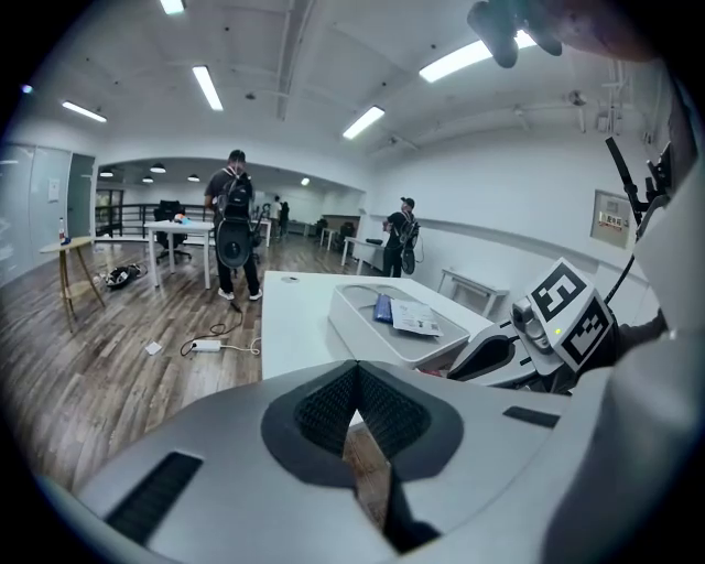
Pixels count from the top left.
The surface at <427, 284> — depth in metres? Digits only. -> 2.96
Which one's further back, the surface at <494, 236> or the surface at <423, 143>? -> surface at <423, 143>
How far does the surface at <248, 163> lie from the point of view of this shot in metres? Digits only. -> 3.09
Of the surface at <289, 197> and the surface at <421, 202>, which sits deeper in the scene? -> surface at <289, 197>
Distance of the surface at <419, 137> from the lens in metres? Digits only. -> 2.61
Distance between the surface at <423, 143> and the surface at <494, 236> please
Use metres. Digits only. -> 2.50
